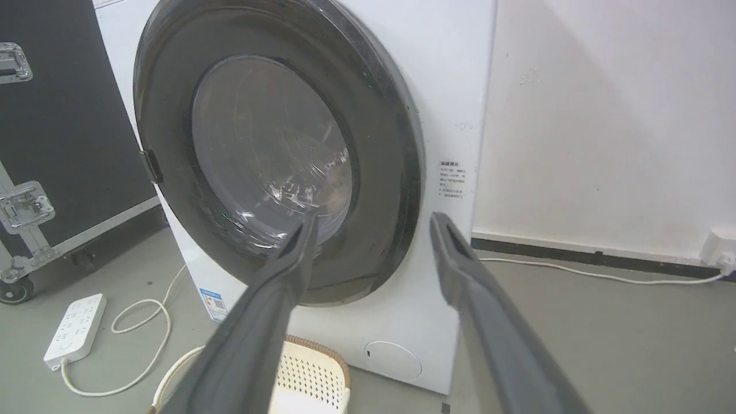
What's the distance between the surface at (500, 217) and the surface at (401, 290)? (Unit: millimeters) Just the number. 595
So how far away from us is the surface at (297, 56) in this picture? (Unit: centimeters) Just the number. 31.4
